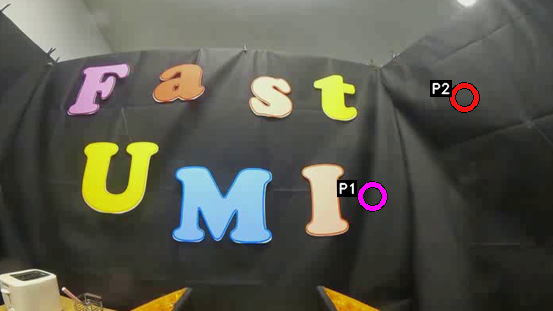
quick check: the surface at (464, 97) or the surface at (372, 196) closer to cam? the surface at (464, 97)
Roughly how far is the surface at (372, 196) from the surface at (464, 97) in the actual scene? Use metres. 0.549 metres
